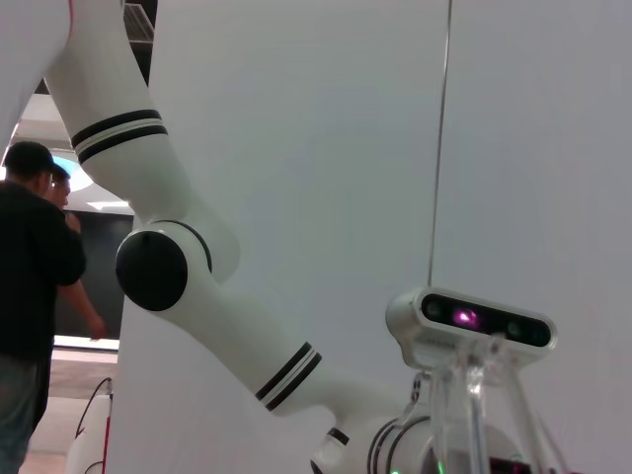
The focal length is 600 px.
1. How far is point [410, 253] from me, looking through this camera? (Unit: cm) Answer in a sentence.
Along the camera's viewing axis, point [410, 253] is 73 cm out.
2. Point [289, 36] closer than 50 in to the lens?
yes
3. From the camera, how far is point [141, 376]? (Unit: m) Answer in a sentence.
The camera is separated from point [141, 376] by 0.72 m.
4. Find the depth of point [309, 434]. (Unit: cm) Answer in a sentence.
In this image, the depth of point [309, 434] is roughly 72 cm.
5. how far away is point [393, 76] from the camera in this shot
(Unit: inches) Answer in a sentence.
From the viewpoint of this photo, point [393, 76] is 30 in away.
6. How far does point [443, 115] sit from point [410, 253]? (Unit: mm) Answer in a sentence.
Measured point to point, point [410, 253] and point [443, 115] are 179 mm apart.
